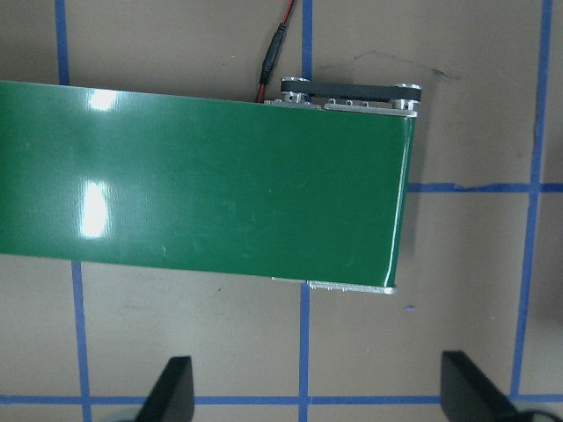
Looking at this photo, would you say point (205, 32) is nearer to the camera than point (153, 127)? no
Give the depth of point (269, 34) relative to the camera. Use centimetres. No need to be exact. Write numbers in words. forty centimetres
How far back from point (138, 215) is point (218, 306) along the optical axis, in centimetres? No need to be exact. Write numbers in words. nine centimetres
Between point (269, 34) and point (153, 127), how far is it, in centimetres? No need to be exact. Write numbers in words. fifteen centimetres
Quick one: depth of point (542, 115), in centimetres? No need to be exact. Write numbers in words. forty-one centimetres
Could you tell me how far apart point (205, 32) and point (542, 115) really are, in centimetres? No need to be exact. Write numbers in words. thirty-five centimetres
